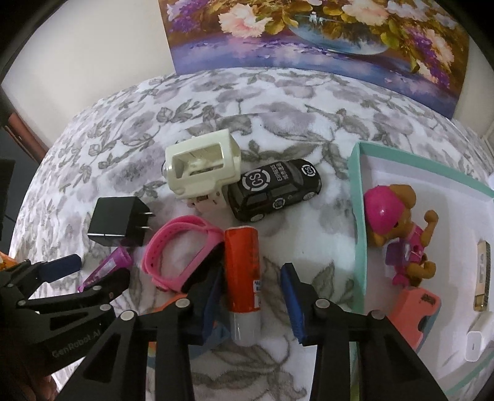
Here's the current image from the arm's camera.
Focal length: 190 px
A grasp on the stiff red tube requires a jaw opening of about 2.0 centimetres.
Measured from the camera, the closer of the black adapter and the stiff red tube is the stiff red tube.
